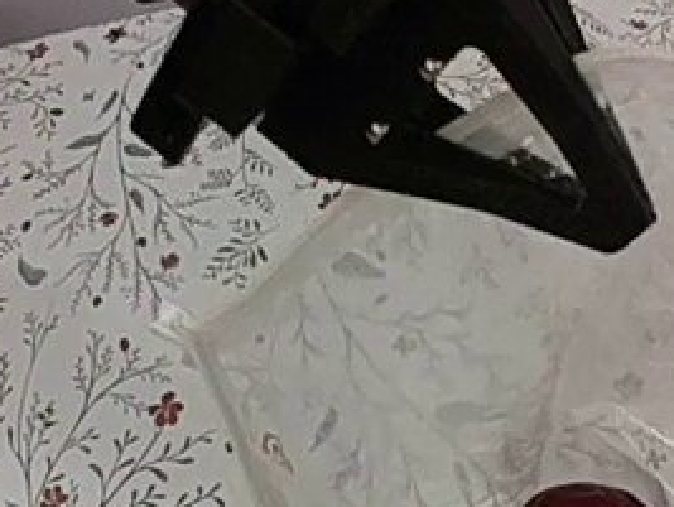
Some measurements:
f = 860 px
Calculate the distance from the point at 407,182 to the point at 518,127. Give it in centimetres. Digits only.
3.0
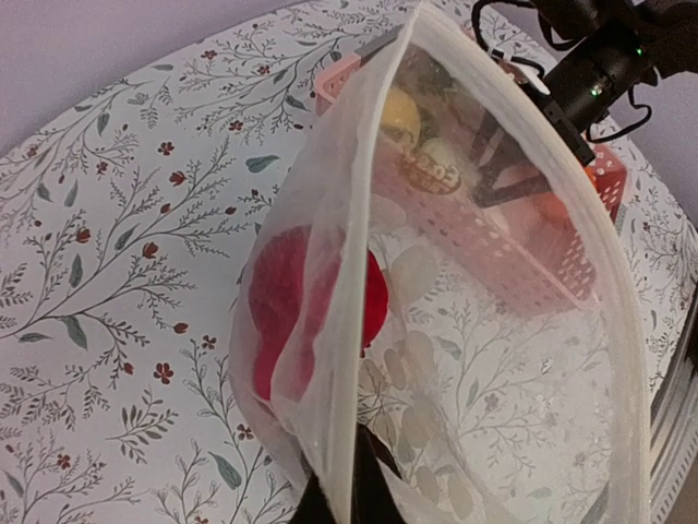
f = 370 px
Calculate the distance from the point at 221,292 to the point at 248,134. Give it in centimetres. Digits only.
16.0
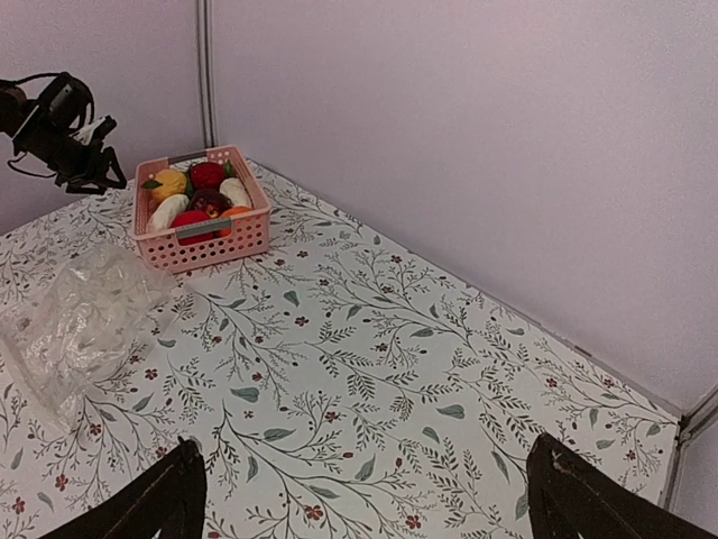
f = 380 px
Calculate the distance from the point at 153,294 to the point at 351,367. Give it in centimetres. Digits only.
30.3
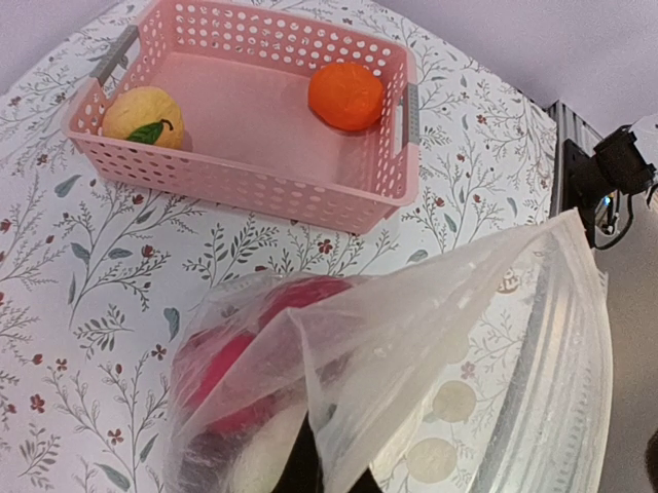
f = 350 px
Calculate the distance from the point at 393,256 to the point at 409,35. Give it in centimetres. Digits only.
38.5
